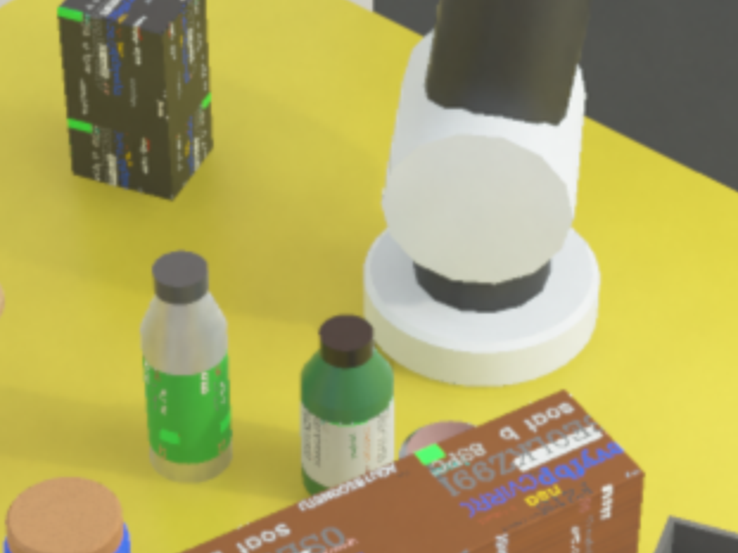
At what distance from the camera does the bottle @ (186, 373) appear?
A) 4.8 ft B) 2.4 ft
A) 4.8 ft
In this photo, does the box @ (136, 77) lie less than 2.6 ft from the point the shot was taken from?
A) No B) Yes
A) No
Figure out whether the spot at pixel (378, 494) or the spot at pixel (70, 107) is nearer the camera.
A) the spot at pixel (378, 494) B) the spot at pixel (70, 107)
A) the spot at pixel (378, 494)
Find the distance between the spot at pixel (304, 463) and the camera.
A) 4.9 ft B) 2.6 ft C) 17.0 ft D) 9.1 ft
A) 4.9 ft
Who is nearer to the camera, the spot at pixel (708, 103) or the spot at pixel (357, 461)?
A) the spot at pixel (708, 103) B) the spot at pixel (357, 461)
B) the spot at pixel (357, 461)
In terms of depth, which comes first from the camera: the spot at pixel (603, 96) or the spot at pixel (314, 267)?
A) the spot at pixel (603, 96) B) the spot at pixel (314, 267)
B) the spot at pixel (314, 267)
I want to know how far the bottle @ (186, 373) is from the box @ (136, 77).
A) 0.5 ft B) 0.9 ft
B) 0.9 ft
